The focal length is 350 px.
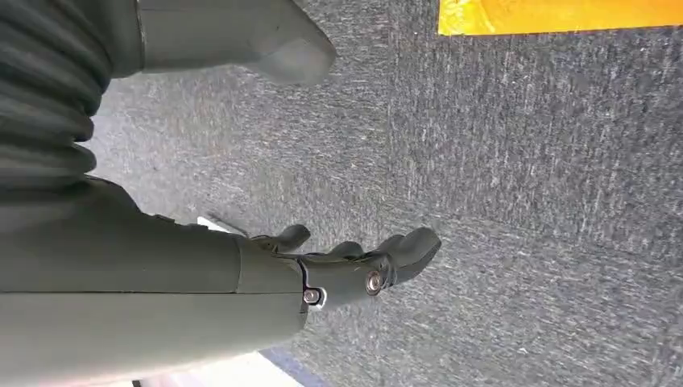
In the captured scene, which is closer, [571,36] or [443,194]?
[571,36]

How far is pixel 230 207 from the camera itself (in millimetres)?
1232

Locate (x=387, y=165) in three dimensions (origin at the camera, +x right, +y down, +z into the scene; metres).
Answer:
(0.099, -0.066, 0.759)

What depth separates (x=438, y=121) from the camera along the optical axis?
65.7cm

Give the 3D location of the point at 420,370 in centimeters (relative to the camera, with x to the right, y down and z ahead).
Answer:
(20.0, 44.4, 88.1)

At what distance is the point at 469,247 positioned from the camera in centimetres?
69.3

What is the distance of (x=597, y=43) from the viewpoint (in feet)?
1.57

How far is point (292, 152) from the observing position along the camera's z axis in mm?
942

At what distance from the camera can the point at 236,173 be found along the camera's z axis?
1.14m

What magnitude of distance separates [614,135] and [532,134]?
10.7cm

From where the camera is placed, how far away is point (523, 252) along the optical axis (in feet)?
2.06

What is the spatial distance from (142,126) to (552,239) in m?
1.56

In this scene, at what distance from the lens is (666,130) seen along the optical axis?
460mm

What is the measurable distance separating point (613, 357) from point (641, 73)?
18.14 inches

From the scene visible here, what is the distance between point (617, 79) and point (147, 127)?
5.129 feet

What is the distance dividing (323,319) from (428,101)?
2.431 feet

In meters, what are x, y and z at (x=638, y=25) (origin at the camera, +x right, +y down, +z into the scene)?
(0.383, -0.221, 0.447)

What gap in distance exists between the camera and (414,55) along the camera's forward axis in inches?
25.58

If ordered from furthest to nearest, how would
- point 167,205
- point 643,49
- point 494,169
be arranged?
point 167,205, point 494,169, point 643,49

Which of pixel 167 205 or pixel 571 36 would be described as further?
pixel 167 205

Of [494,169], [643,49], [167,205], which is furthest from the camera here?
[167,205]

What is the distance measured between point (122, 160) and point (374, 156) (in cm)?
155.0

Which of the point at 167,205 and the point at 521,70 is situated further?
the point at 167,205
